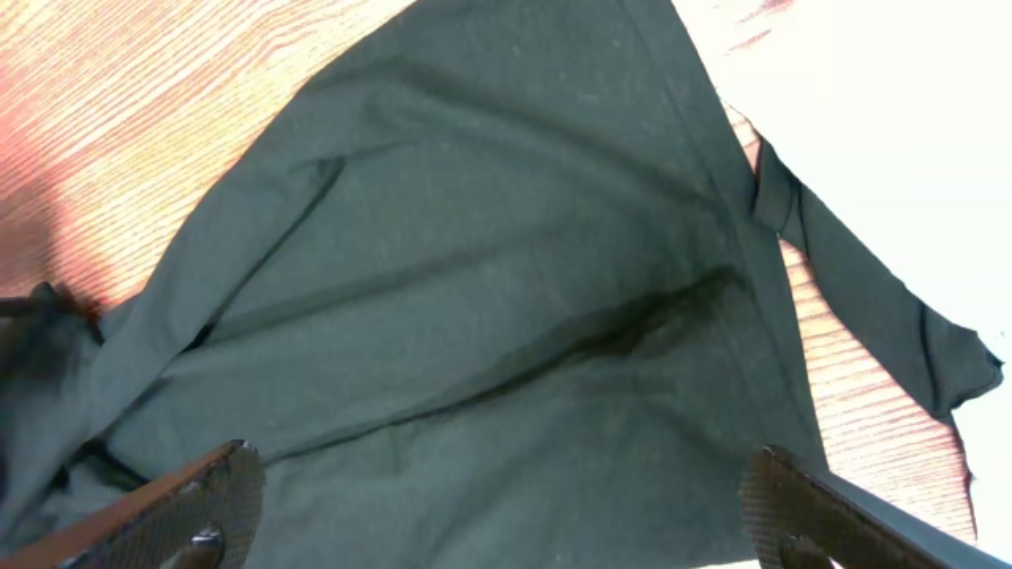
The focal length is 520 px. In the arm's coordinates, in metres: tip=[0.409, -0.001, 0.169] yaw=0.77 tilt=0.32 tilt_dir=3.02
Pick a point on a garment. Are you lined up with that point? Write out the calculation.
Garment: pixel (462, 305)
Going straight down, the gripper lands at: (574, 290)
Gap right in the image ≈ -0.060 m
Gap up in the image ≈ -0.012 m
Image right, in the arm's axes = (cos(yaw), sin(yaw)) = (cos(0.77), sin(0.77)) = (0.718, 0.696)
Image up, in the arm's axes = (-sin(yaw), cos(yaw)) = (-0.696, 0.718)
Move = gap right × image right + gap up × image up = -0.060 × (0.718, 0.696) + (-0.012) × (-0.696, 0.718) = (-0.035, -0.050) m
New position = tip + move = (0.409, -0.001) + (-0.035, -0.050) = (0.374, -0.051) m
Distance to move = √((-0.035)² + (-0.050)²) = 0.061 m
Lined up (within 0.02 m)? 0.061 ≥ 0.02, so no
